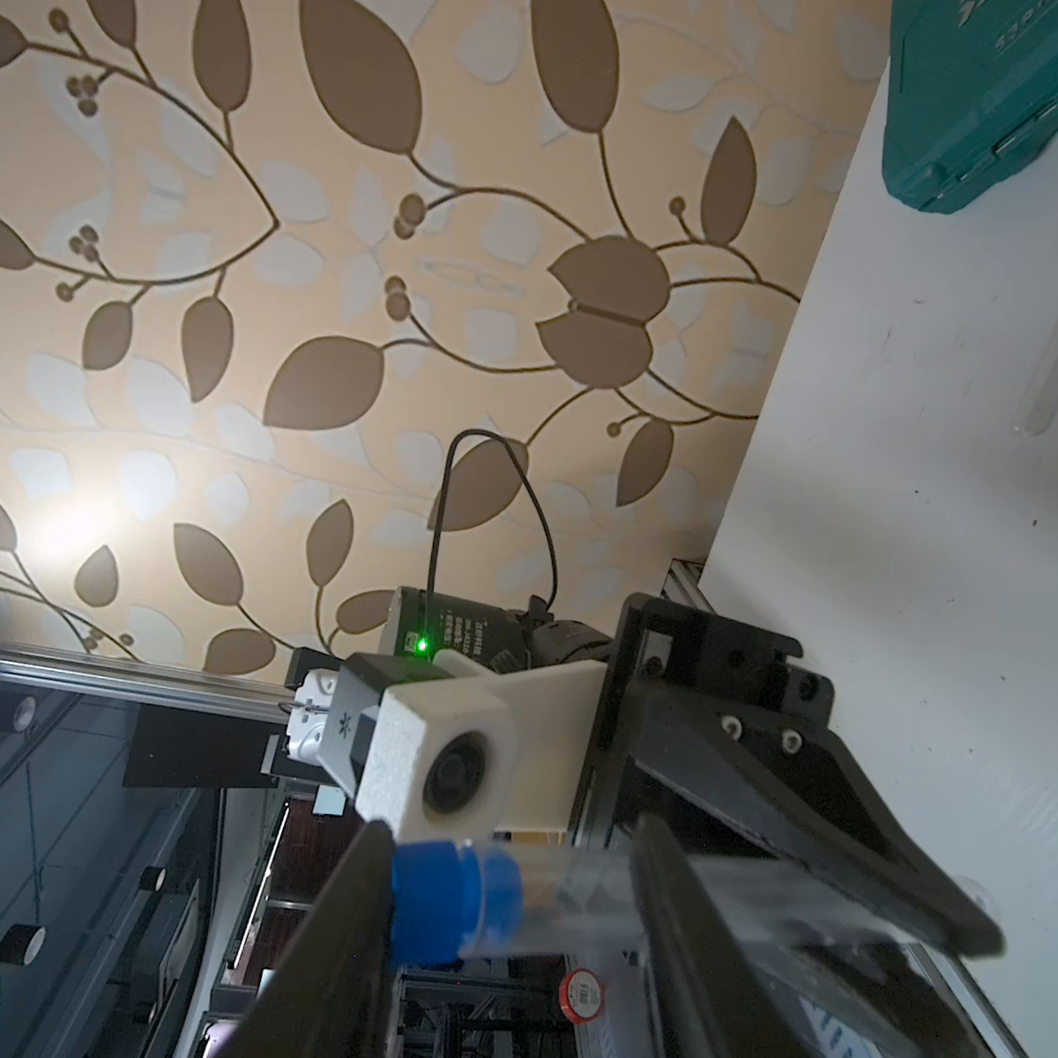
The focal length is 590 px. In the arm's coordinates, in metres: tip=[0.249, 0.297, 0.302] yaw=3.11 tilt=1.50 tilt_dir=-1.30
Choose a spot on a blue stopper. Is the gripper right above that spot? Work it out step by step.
Blue stopper: pixel (448, 901)
Where the gripper would land: (507, 855)
Error right in the picture ≈ 0.003 m
Error up in the picture ≈ -0.007 m
Picture right, in the arm's axes = (cos(yaw), sin(yaw)) = (cos(3.11), sin(3.11)) = (-1.000, 0.032)
Picture up, in the arm's axes = (-sin(yaw), cos(yaw)) = (-0.032, -1.000)
Move = error right × picture right + error up × picture up = 0.003 × (-1.000, 0.032) + (-0.007) × (-0.032, -1.000) = (-0.003, 0.007) m
New position = tip + move = (0.249, 0.297) + (-0.003, 0.007) = (0.246, 0.304) m
Length of the move = √((-0.003)² + 0.007²) = 0.008 m
Lined up (within 0.02 m)? 0.008 < 0.02, so yes
